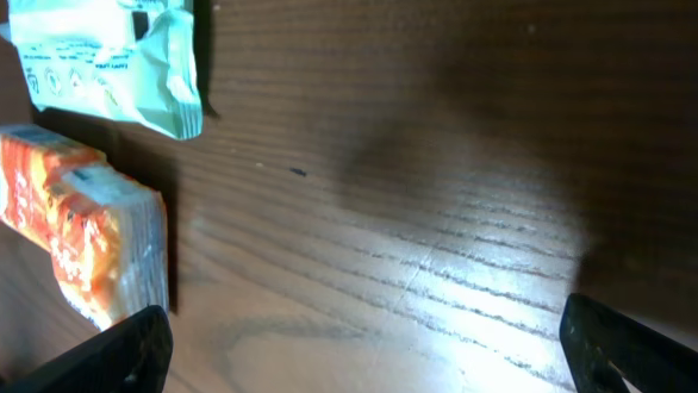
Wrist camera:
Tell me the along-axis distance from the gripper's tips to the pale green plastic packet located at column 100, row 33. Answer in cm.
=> 7.4
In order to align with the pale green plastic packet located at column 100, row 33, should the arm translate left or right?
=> left
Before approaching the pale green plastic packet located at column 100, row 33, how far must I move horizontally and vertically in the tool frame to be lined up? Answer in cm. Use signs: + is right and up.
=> -9.1, 6.6
